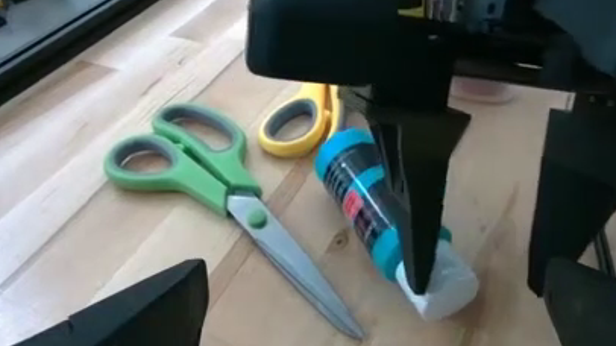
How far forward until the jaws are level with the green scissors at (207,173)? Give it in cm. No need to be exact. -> 16 centimetres
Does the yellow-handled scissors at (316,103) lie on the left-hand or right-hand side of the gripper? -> left
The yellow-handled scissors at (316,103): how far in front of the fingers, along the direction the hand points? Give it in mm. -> 210 millimetres
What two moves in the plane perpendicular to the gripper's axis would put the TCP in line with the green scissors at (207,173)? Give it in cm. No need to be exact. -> left: 8 centimetres and down: 3 centimetres
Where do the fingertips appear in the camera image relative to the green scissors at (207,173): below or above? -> below
